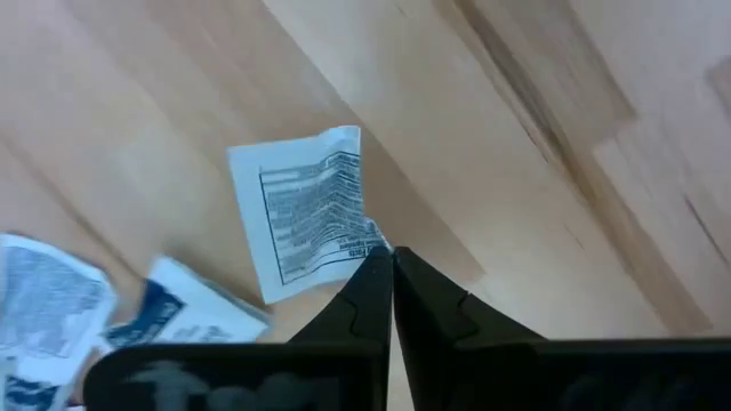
How about the white packet near (313, 235), does it exceed 7 centimetres across? Write 1 for yes and 0 for no.
0
Say the depth of the white packet near (313, 235). (in cm) Tell me briefly.
I'd estimate 11.5 centimetres.
